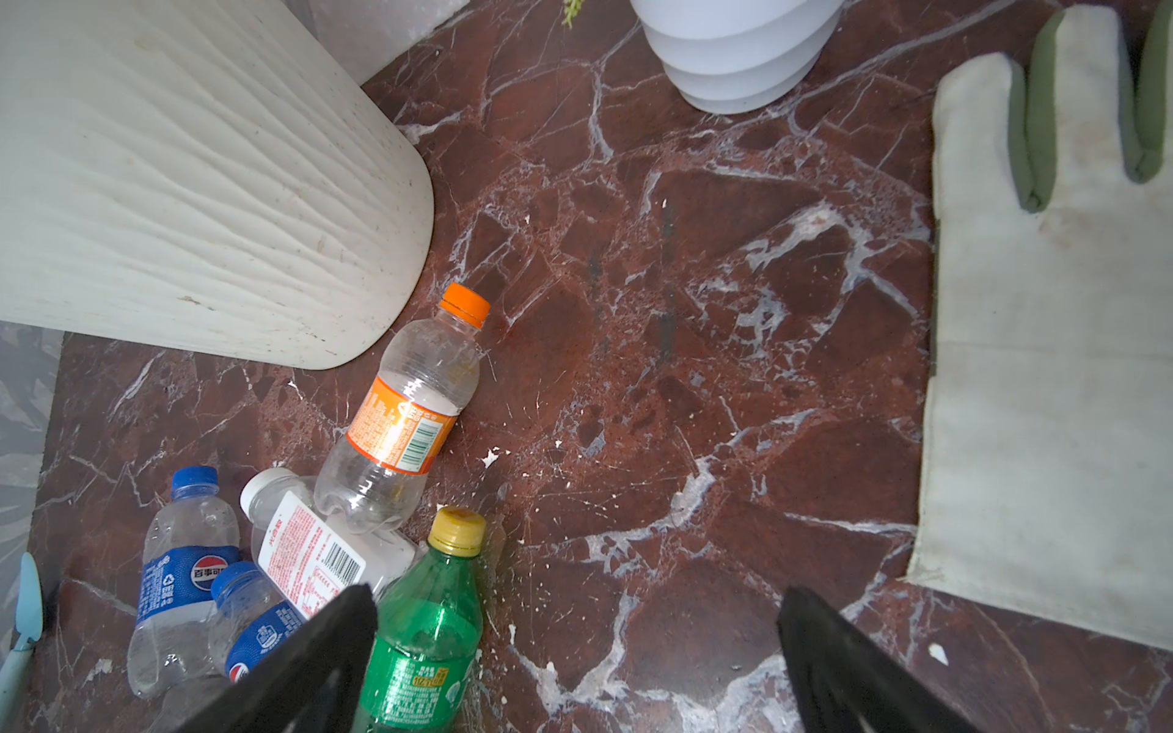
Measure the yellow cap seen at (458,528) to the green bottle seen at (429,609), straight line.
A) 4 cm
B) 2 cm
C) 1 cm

A

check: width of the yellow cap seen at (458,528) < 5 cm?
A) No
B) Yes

B

